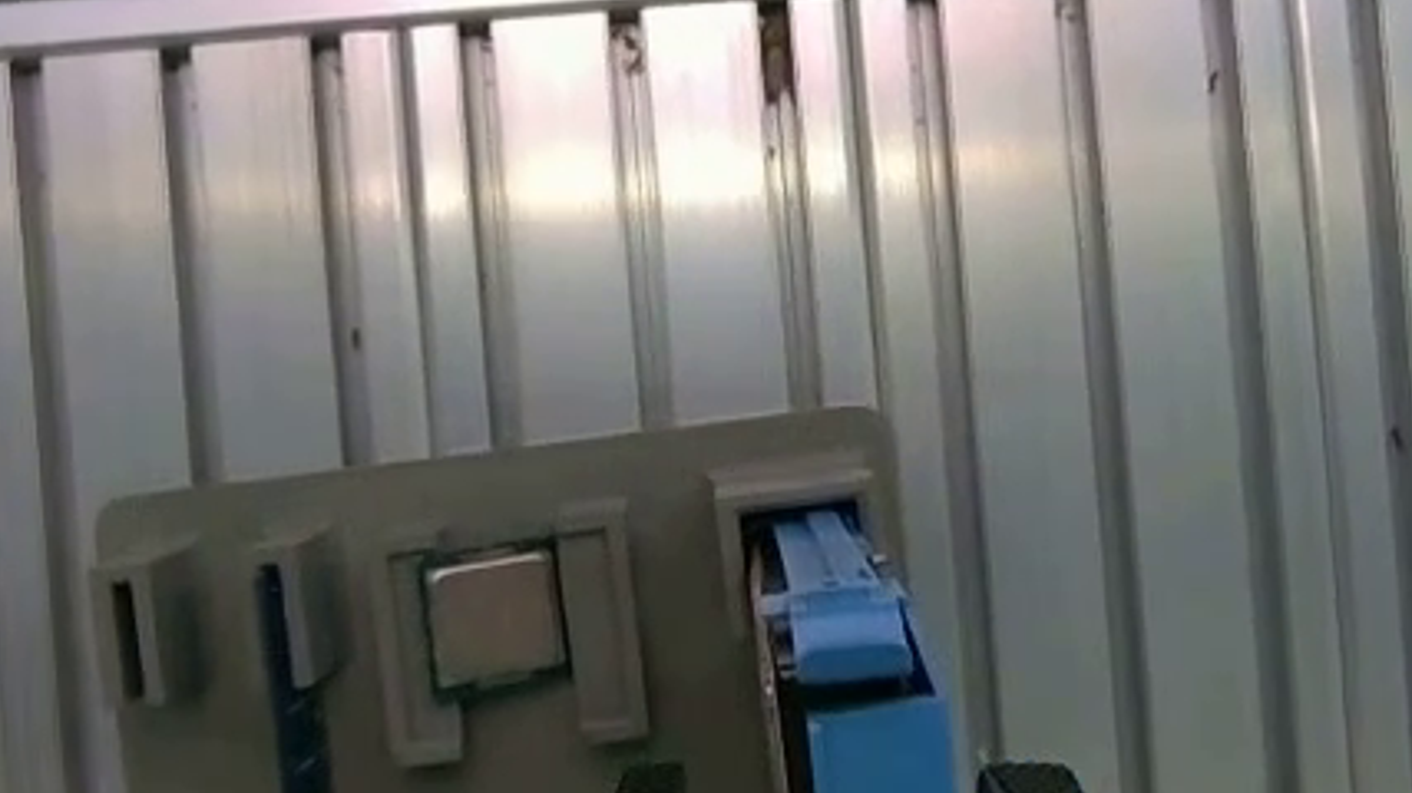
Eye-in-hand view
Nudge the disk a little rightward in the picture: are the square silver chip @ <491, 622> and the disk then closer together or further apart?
further apart

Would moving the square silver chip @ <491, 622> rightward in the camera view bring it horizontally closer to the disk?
yes

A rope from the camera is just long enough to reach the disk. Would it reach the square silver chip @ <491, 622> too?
no

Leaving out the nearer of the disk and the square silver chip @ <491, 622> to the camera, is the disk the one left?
no

